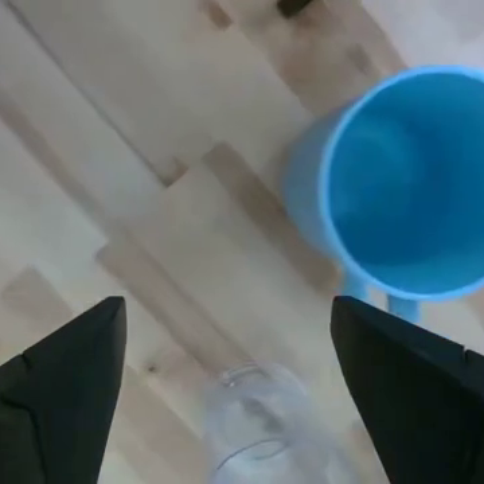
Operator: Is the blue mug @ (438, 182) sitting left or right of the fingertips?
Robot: right
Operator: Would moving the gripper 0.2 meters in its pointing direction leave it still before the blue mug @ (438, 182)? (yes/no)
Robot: No.
